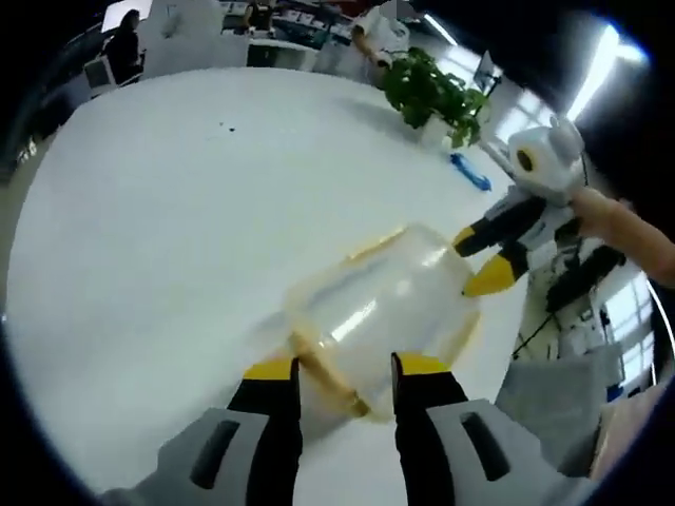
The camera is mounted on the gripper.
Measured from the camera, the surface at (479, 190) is 64.4 centimetres away.
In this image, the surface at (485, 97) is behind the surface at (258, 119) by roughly 14.2 centimetres.
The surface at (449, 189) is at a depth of 50.9 centimetres.
